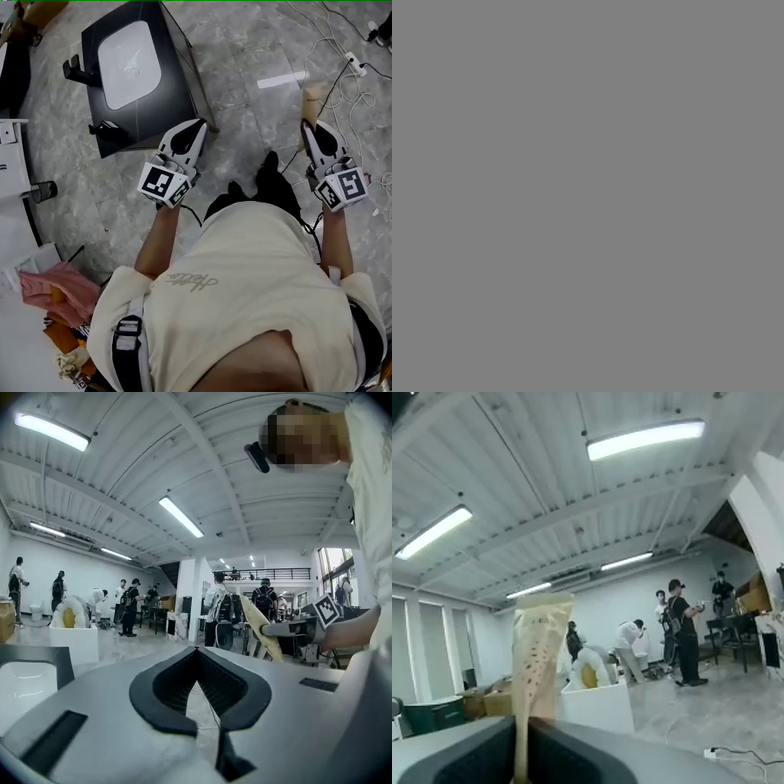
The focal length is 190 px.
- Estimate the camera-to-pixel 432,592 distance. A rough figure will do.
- Approximately 334 centimetres.
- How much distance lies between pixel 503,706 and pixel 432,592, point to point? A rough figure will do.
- ~298 centimetres
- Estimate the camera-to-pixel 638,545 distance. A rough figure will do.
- 452 centimetres.
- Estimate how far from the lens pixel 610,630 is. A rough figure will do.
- 517 centimetres, roughly.
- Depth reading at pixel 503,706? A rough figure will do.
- The camera is 278 centimetres from pixel 503,706.
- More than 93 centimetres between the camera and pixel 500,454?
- yes
